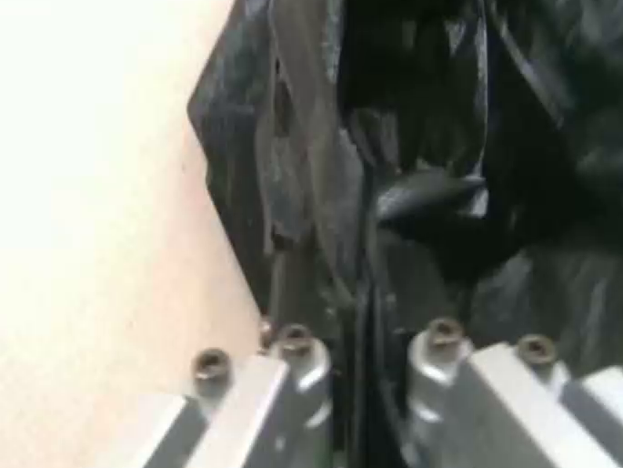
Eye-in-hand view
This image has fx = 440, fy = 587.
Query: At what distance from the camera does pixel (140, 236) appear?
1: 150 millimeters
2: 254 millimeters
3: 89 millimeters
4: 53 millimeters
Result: 2
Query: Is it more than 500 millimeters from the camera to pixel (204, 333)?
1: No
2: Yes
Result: 1
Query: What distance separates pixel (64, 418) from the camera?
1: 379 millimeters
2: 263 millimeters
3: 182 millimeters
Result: 2
